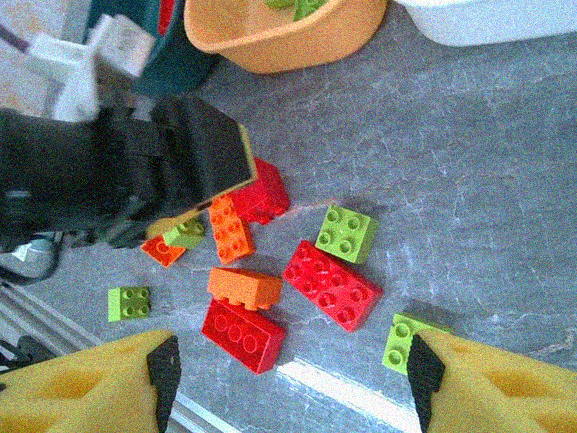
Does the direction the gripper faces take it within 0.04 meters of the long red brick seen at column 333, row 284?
nope
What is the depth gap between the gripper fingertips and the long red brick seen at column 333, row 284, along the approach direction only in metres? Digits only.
0.116
